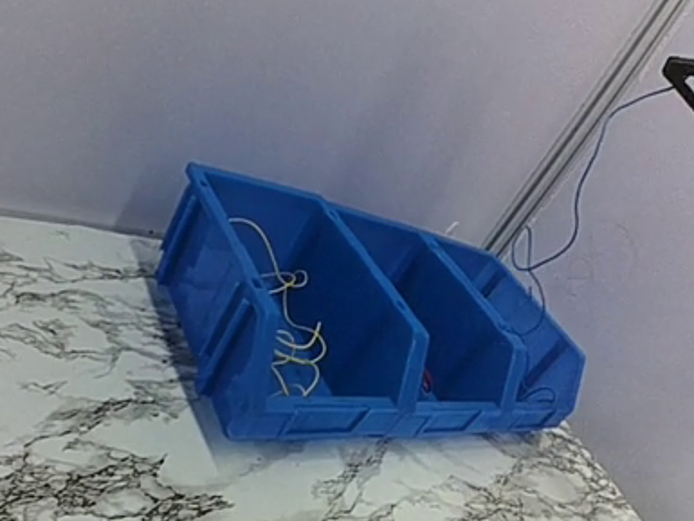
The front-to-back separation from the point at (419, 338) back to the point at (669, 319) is 0.269 meters.
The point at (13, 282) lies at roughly 0.448 meters from the camera.
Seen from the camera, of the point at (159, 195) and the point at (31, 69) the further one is the point at (159, 195).
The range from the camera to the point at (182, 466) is 0.394 meters.
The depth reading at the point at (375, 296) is 0.526 meters.
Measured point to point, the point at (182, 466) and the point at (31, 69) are 0.362 meters apart.
